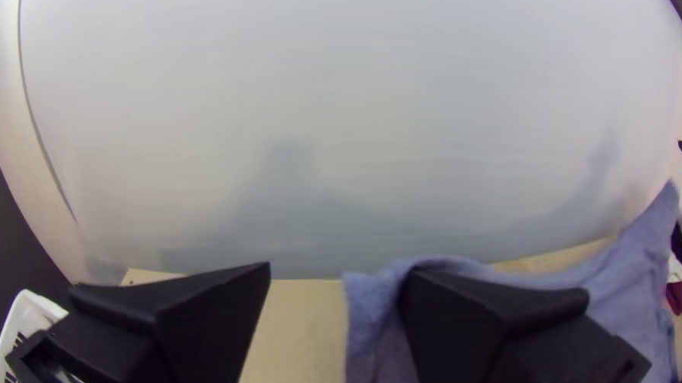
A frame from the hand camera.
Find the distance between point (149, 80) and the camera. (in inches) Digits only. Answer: 11.0
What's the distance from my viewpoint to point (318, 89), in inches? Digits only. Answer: 12.2
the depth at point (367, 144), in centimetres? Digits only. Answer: 35.5
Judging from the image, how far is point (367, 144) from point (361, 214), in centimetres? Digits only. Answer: 11.9
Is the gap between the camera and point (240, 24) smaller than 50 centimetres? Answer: Yes
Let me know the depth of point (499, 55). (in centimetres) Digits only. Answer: 27.8
